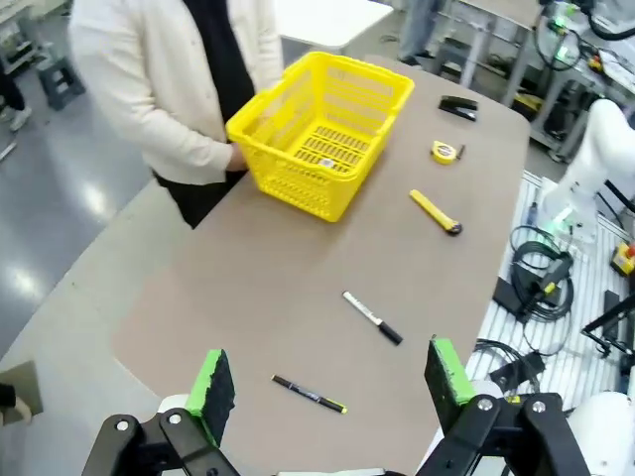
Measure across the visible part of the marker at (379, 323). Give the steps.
Actual size ≈ 13.8 cm
Edge pixels: (344, 291), (400, 342)
Apparent size = sqrt((400 - 344)^2 + (342 - 291)^2) = 76 px
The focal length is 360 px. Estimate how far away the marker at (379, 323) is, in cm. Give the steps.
Depth = focal length * actual size / apparent size = 360 * 13.8 / 76 = 65.4 cm
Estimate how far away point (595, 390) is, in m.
0.667
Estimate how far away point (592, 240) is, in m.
0.882
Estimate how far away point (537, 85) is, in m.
2.327
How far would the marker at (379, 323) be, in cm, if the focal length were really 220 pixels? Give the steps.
Depth = focal length * actual size / apparent size = 220 * 13.8 / 76 = 39.9 cm
